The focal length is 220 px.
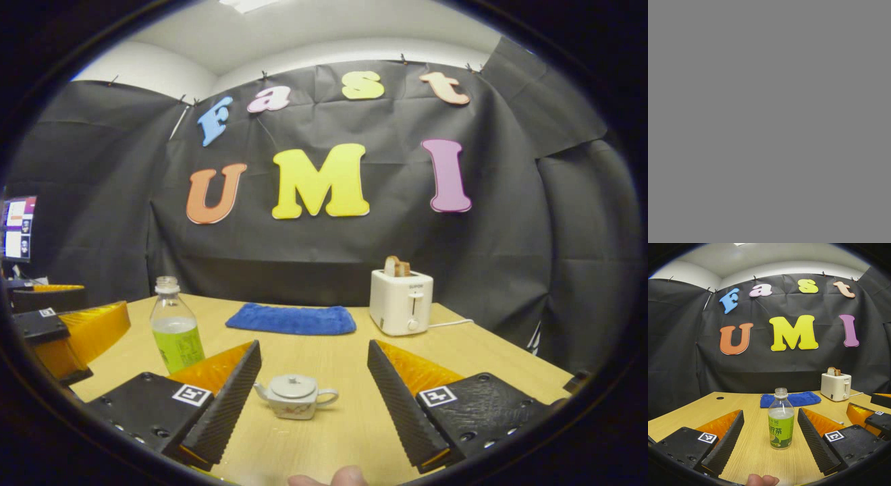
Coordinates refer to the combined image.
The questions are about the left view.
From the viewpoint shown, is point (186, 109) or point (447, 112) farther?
point (186, 109)

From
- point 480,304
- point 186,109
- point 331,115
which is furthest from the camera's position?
point 186,109

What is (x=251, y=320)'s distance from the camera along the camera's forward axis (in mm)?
540

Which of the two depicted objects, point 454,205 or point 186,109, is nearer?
point 454,205

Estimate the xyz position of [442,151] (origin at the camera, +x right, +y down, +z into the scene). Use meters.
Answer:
(0.424, -0.371, 0.613)

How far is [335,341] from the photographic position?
1.503 feet

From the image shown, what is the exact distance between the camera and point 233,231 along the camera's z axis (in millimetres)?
800

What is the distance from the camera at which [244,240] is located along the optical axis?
0.787 m

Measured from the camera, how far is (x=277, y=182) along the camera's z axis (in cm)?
80.0

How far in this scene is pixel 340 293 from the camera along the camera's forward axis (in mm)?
720

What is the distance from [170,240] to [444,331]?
116.9 cm

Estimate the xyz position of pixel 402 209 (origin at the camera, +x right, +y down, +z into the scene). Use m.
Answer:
(0.261, -0.127, 0.673)

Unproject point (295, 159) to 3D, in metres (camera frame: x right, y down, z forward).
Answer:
(-0.112, -0.381, 0.792)

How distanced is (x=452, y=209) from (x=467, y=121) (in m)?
0.472

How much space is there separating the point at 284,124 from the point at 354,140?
345mm

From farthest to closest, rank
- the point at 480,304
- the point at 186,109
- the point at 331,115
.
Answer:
the point at 186,109 → the point at 331,115 → the point at 480,304

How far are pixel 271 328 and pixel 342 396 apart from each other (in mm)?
312

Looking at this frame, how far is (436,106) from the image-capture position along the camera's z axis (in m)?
0.646

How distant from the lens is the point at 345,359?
0.371 m

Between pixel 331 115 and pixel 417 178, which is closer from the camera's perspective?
pixel 417 178

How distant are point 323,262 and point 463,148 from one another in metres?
0.721

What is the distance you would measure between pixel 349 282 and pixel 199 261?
2.083ft

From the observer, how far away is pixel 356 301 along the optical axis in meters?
0.712
